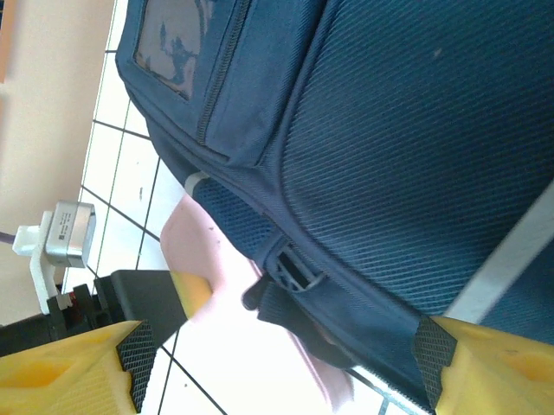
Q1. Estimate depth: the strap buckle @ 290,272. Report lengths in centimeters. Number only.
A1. 16.3

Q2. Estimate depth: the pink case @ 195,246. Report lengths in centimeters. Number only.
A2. 30.3

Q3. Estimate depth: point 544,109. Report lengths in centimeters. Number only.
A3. 9.6

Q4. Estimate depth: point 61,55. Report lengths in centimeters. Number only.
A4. 47.8

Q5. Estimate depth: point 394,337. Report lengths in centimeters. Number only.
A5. 13.3

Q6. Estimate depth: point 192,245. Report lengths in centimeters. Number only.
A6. 30.5

